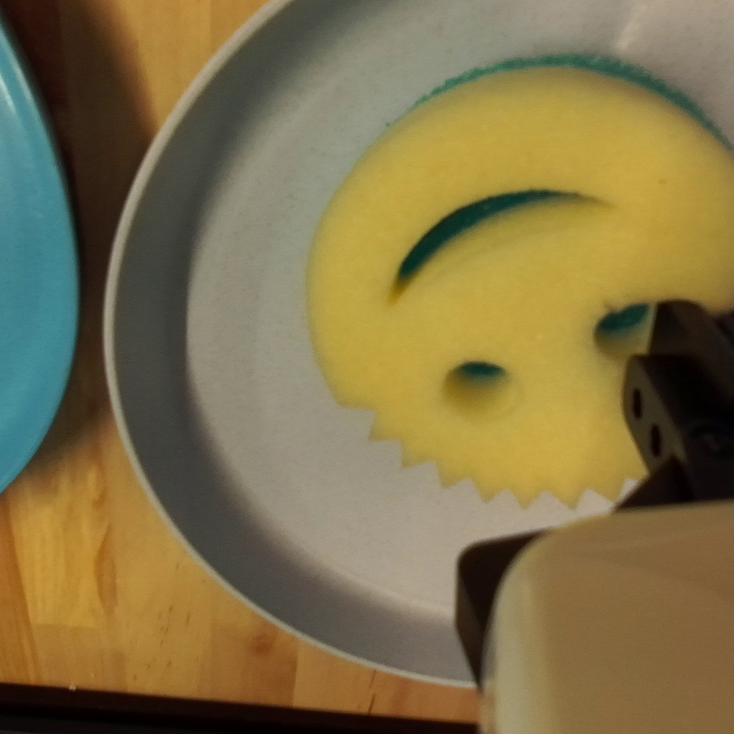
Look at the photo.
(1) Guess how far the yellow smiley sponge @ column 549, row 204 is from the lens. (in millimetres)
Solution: 144 mm
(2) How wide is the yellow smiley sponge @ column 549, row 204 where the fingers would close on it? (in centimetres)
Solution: 7.3 cm
